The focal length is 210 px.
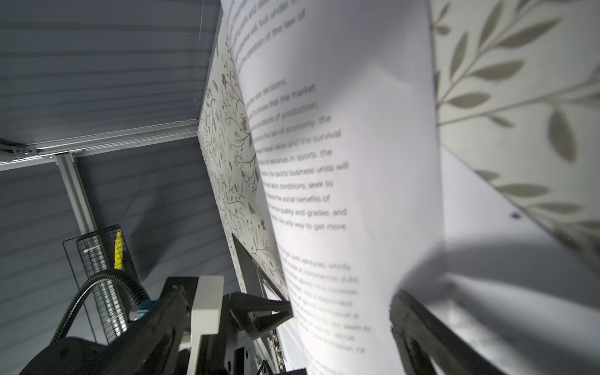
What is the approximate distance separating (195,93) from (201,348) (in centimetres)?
52.2

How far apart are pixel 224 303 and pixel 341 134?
0.225 m

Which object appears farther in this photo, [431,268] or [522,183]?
[431,268]

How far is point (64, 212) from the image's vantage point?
617 mm

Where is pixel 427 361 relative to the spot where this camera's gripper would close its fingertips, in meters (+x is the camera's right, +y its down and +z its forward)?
(0.053, 0.013, -0.015)

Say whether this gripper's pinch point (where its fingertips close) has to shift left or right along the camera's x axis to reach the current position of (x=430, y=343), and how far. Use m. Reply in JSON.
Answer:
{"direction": "right", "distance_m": 0.049}

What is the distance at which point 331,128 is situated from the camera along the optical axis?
0.313 ft

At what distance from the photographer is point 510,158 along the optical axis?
60 millimetres

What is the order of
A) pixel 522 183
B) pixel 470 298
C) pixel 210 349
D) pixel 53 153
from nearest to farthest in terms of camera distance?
pixel 522 183 < pixel 470 298 < pixel 210 349 < pixel 53 153

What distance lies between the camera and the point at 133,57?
338 millimetres

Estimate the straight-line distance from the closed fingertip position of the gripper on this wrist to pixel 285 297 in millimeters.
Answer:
227

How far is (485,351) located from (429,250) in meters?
0.038

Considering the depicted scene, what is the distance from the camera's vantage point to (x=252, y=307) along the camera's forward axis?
0.232m

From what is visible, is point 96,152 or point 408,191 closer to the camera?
point 408,191

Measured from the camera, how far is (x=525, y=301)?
66 mm

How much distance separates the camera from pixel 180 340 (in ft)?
0.288

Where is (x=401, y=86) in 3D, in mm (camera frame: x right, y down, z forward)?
(42, -34, 80)

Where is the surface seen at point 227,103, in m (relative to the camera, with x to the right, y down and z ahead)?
(-0.091, -0.107, 0.303)

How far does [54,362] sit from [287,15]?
27.0 centimetres

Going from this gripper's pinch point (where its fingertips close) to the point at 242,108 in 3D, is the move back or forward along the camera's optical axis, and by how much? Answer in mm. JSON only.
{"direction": "forward", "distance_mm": 157}

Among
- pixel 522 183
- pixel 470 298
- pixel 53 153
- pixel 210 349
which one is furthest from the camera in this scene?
pixel 53 153

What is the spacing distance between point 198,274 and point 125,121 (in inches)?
20.75

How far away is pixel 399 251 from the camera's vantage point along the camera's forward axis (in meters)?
0.095

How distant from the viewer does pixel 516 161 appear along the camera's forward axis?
2.34 inches

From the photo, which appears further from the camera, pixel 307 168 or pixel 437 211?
pixel 307 168

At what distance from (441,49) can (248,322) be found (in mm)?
274

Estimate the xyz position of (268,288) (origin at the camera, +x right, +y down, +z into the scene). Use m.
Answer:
(-0.036, 0.163, 0.350)
